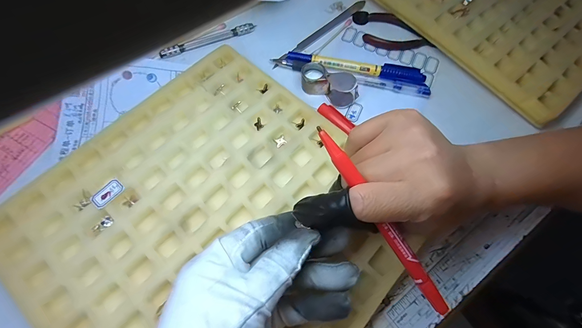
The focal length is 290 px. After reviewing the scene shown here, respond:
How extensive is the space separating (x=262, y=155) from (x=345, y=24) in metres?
0.19

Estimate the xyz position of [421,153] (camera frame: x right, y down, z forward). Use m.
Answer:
(0.071, -0.006, 0.156)

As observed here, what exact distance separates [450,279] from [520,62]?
0.752ft

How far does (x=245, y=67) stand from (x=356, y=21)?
15.2cm

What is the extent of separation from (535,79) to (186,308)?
1.173 feet

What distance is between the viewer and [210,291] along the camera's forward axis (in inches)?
5.68

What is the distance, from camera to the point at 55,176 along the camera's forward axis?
0.767 feet

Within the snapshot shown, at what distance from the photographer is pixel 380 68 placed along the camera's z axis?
0.975 ft

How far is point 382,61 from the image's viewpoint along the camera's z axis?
1.044 feet

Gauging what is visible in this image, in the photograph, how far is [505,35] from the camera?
12.07 inches

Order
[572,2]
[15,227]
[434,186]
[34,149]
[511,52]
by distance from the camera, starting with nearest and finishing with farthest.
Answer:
1. [434,186]
2. [15,227]
3. [34,149]
4. [511,52]
5. [572,2]

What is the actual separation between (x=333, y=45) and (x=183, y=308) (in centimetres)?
28.8

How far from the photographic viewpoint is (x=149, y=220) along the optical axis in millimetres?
230

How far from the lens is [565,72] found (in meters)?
0.29

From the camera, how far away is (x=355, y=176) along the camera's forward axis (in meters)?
0.16

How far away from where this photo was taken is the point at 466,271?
230 millimetres

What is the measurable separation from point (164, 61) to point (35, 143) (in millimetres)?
139

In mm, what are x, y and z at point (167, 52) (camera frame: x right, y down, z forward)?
(-130, -117, 304)

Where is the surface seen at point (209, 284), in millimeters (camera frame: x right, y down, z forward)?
(-41, 61, 146)

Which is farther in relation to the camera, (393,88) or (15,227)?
(393,88)

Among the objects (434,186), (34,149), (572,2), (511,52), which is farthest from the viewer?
(572,2)

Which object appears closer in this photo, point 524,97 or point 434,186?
point 434,186

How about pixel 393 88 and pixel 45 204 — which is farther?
pixel 393 88
